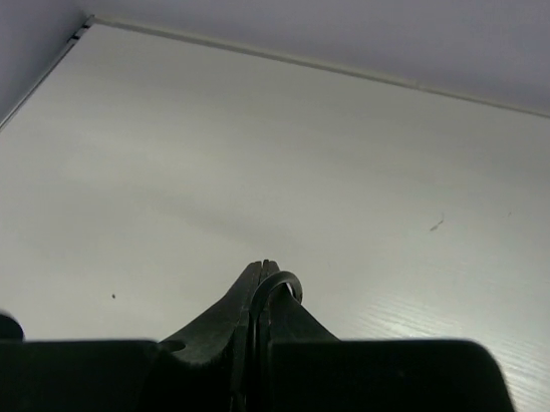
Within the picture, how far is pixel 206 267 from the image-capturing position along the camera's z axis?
1.499ft

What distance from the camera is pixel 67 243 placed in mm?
502

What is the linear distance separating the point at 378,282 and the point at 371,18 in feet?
1.084

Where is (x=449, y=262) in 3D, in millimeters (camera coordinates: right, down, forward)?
(185, 60, 418)

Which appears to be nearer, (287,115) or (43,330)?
(43,330)

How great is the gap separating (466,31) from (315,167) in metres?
0.235

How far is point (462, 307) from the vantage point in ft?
1.291

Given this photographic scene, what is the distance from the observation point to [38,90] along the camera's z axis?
65.6 centimetres

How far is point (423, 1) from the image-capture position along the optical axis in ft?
1.497

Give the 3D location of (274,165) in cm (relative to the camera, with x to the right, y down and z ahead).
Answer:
(-0.1, -5.1, 51.1)

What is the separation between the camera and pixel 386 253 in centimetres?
43.3

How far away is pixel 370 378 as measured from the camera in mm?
31

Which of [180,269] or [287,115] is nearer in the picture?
[180,269]

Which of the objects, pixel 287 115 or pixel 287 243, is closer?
pixel 287 243

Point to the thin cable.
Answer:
[293, 283]

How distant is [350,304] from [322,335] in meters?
0.347

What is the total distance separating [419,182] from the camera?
1.539 ft

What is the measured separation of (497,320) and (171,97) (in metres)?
0.513
